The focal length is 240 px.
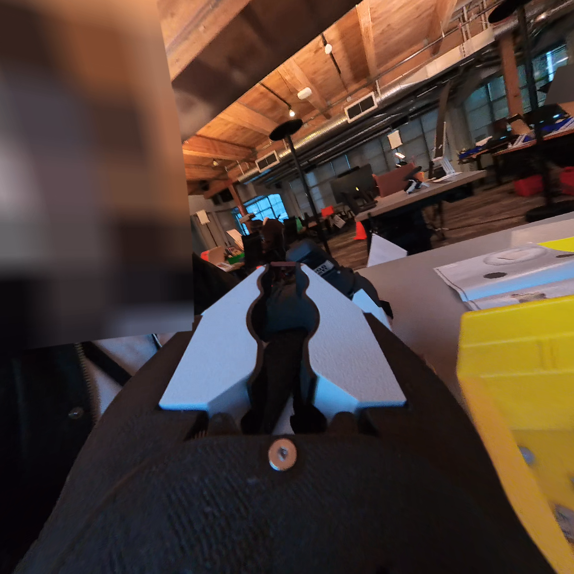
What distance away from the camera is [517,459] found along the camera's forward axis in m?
0.134

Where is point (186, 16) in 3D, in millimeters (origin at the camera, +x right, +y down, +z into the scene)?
(-1048, -2813, 2502)

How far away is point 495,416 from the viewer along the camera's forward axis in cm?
15.8

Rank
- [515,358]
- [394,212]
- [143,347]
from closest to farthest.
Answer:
[515,358], [143,347], [394,212]

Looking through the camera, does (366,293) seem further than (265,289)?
Yes

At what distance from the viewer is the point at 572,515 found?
140 millimetres

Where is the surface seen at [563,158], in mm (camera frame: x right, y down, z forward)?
(3043, -1410, 2651)

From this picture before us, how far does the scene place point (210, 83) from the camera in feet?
10.058

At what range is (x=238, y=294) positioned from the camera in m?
0.106

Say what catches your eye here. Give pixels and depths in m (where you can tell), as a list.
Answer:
- orange cone (360, 231)
- black pole (304, 182)
- wooden ceiling (310, 71): 4.445 m

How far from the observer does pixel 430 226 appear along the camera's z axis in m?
3.563

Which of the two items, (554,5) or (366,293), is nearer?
(366,293)

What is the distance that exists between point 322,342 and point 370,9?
557.7 centimetres

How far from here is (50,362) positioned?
0.872ft

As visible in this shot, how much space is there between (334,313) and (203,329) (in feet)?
0.163

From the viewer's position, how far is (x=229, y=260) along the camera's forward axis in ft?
11.649

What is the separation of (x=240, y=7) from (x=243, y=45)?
0.435 metres

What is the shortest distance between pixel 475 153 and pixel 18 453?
22.248 feet
